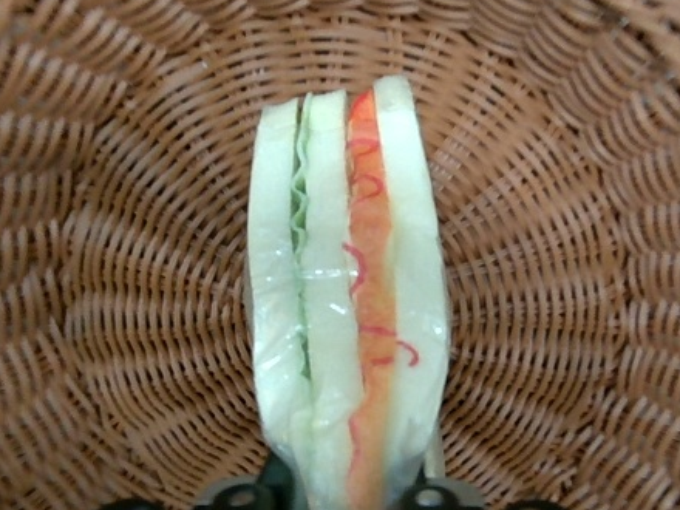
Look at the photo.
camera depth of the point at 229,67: 220 mm.
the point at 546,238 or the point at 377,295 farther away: The point at 546,238.
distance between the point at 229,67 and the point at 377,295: 120 mm.
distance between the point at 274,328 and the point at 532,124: 126 mm.
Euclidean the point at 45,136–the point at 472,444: 196 mm.
